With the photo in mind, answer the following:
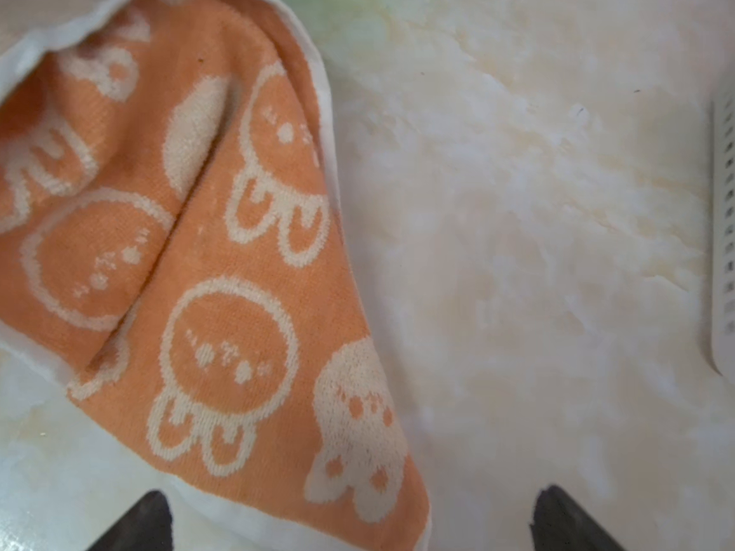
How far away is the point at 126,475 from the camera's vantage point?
168 millimetres

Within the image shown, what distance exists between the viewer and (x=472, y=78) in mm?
263

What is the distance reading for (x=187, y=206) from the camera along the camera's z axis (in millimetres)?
164

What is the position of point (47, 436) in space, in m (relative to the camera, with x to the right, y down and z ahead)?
(-0.129, 0.060, 0.167)

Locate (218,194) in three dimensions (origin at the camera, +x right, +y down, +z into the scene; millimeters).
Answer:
(-58, -30, 163)

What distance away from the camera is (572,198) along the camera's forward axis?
247 millimetres

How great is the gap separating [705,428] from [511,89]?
19.8cm

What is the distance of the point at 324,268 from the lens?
165 mm

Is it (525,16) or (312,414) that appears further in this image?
(525,16)

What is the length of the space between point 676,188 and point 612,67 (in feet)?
0.28

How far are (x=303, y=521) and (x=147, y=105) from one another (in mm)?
153

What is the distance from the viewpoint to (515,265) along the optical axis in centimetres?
22.7

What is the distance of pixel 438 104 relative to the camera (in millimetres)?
252

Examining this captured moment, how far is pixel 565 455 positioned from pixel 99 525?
0.647 ft

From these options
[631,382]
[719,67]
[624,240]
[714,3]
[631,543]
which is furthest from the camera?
[714,3]

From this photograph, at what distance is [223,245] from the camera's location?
162 mm

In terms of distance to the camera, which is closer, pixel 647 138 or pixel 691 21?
pixel 647 138

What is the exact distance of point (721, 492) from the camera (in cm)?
20.7

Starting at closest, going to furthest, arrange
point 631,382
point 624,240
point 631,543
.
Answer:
point 631,543 → point 631,382 → point 624,240

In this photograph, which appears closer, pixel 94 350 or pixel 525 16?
pixel 94 350

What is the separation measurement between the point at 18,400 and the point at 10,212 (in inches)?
3.28

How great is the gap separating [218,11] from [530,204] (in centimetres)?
17.8

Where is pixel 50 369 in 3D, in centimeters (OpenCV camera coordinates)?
(-11.1, 3.1, 14.5)
